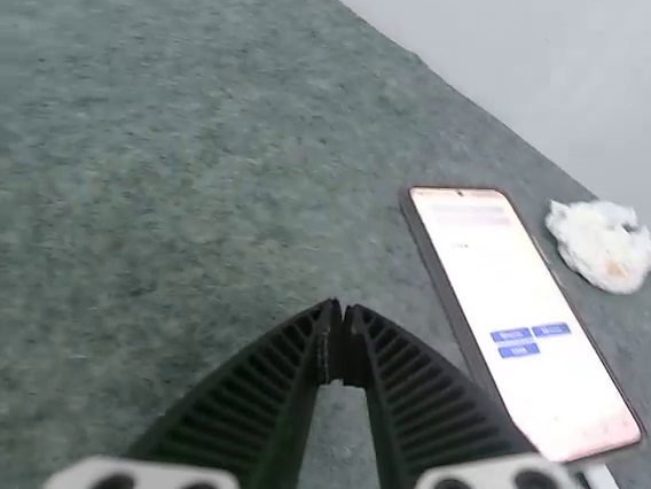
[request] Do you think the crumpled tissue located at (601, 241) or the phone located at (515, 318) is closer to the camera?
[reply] phone
